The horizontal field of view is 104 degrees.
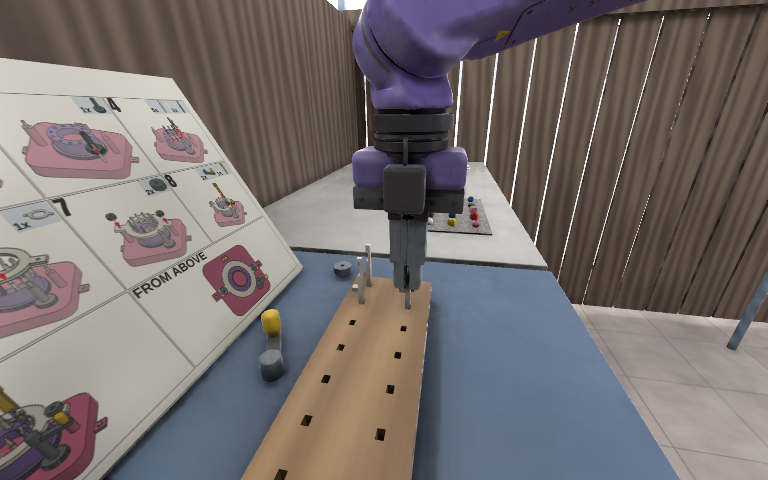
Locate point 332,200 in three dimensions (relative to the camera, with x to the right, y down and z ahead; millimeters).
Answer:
(-142, -109, 837)

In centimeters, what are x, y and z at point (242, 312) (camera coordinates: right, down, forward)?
(-15.8, 8.1, 34.0)

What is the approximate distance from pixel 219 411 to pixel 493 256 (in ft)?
1.378

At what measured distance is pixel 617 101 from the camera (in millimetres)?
1299

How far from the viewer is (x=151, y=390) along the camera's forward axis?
23.9 centimetres

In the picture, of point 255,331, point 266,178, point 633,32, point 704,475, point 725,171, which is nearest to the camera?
point 255,331

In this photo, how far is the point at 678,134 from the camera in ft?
4.266

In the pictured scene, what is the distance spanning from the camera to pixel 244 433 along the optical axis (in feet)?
0.750

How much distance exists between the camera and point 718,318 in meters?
1.600

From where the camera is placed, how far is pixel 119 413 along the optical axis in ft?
0.714

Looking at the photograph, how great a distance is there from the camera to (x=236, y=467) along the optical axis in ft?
0.678

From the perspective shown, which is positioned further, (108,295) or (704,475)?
(704,475)

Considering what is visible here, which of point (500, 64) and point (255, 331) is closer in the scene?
point (255, 331)

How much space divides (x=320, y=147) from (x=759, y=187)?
186.9cm

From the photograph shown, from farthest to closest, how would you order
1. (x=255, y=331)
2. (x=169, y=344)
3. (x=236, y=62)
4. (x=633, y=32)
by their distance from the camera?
(x=633, y=32), (x=236, y=62), (x=255, y=331), (x=169, y=344)

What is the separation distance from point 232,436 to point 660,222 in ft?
6.190

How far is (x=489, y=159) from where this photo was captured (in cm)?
149.0

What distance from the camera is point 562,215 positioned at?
4.988 feet

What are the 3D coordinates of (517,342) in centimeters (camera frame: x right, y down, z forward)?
(13.8, 10.6, 31.5)

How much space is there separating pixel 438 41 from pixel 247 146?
637mm

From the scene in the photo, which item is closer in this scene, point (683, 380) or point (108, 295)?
point (108, 295)

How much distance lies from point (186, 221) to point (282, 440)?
0.246m

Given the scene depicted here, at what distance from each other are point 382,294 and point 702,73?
5.553 feet
